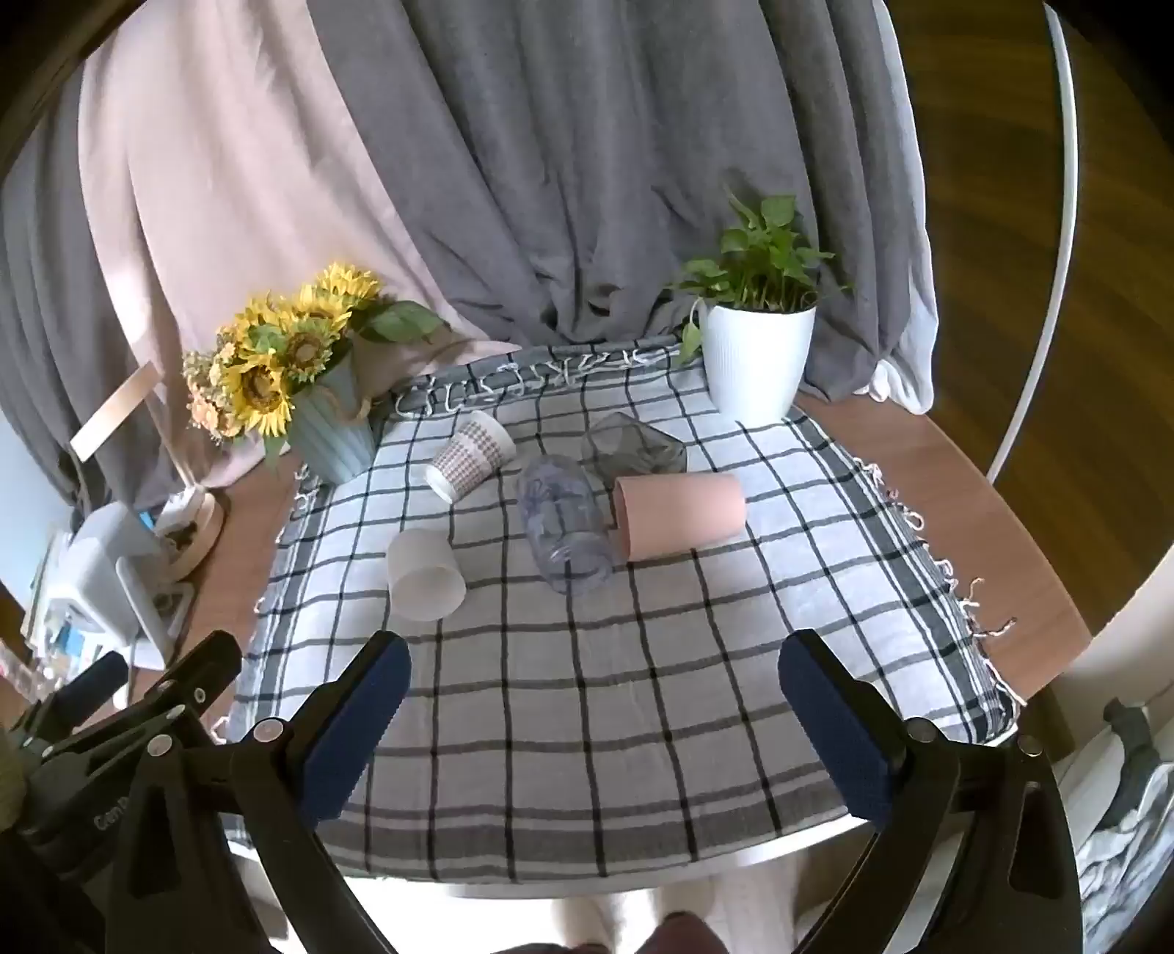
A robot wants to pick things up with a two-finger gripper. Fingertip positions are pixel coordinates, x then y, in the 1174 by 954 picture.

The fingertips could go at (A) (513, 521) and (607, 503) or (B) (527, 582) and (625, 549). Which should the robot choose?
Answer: A

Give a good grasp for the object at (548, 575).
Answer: [[514, 534], [608, 504]]

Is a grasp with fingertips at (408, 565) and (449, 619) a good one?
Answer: No

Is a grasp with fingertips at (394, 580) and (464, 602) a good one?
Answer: No

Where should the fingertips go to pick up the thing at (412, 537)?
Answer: [[384, 585], [465, 551]]

